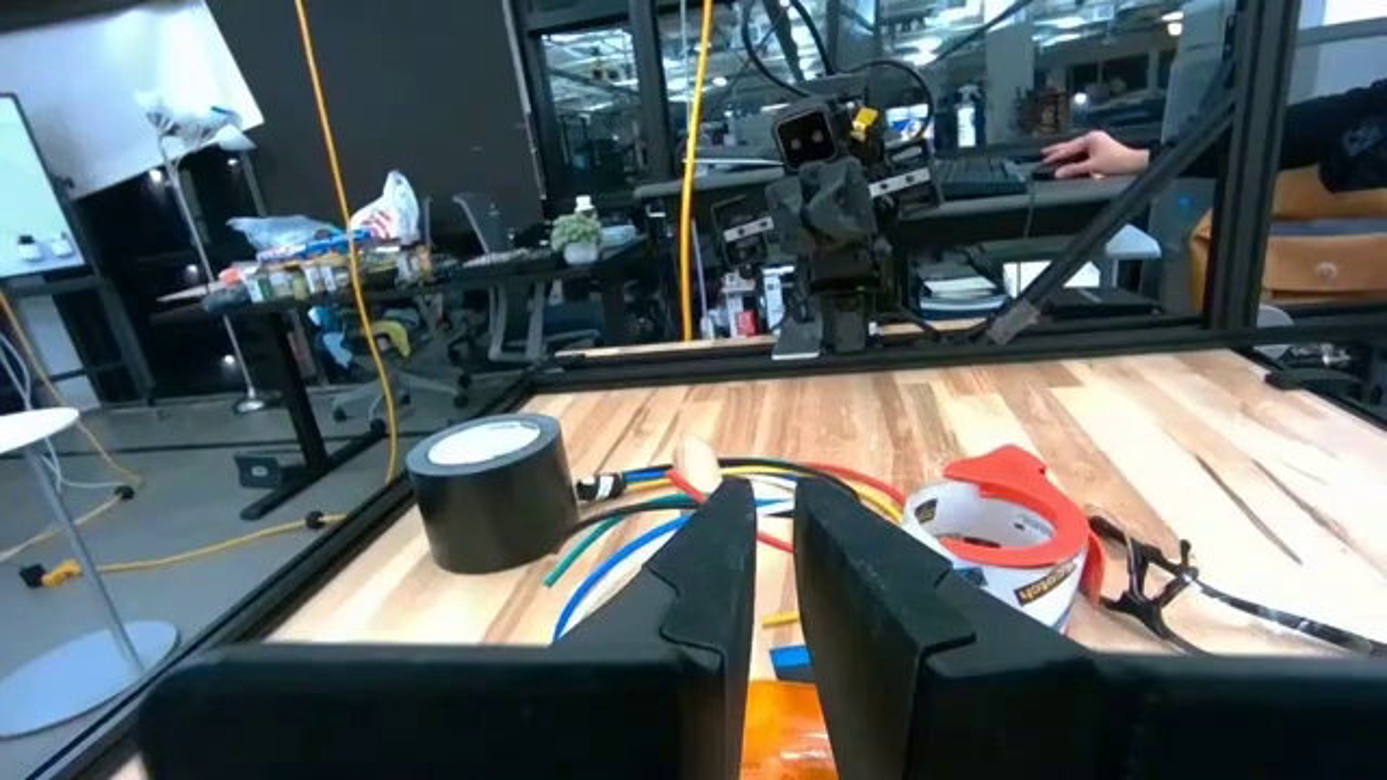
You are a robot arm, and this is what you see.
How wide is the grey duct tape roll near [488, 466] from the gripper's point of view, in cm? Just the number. 9.9
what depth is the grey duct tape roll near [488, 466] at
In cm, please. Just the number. 44.6
